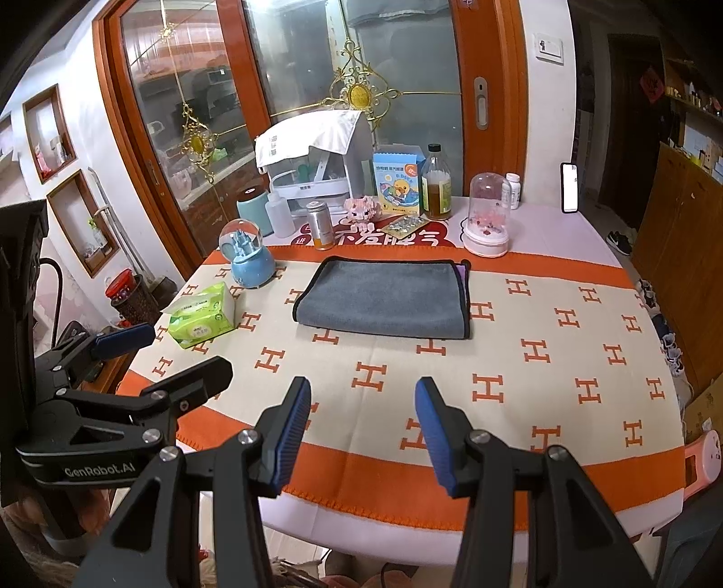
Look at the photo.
Which object has less sideways clearance from the picture's left border, the pink toy at (365,209) or the phone at (568,170)? Answer: the pink toy
Would the centre of the photo get closer to the phone at (568,170) if the phone at (568,170) were nudged slightly leftward? Answer: yes
